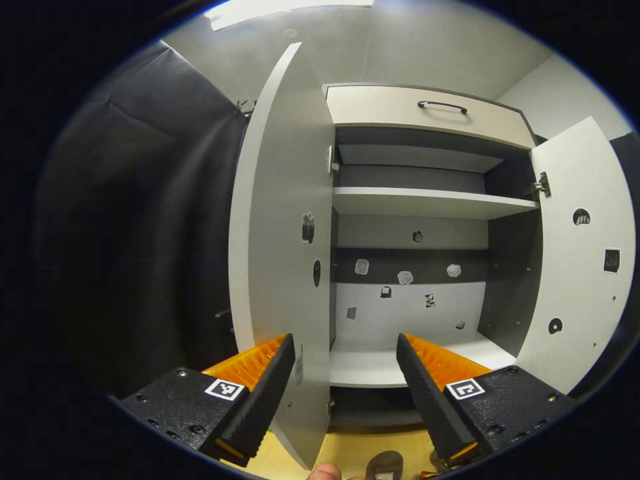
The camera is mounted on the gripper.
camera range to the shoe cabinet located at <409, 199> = 39.0 cm
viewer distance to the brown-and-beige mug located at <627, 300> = not in the image
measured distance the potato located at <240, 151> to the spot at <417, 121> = not in view
